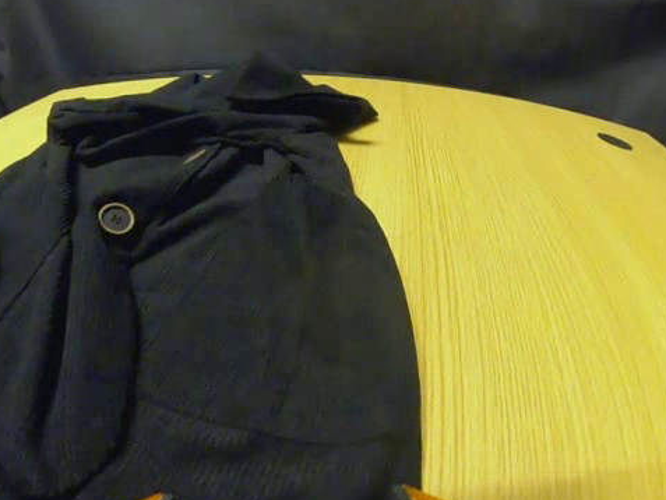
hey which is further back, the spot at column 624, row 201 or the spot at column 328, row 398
the spot at column 624, row 201
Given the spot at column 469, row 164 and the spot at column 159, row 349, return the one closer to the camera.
the spot at column 159, row 349
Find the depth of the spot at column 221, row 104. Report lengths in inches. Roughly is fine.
15 in
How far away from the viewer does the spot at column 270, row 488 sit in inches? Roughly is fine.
5 in
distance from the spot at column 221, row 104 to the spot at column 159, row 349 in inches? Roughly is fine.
11 in
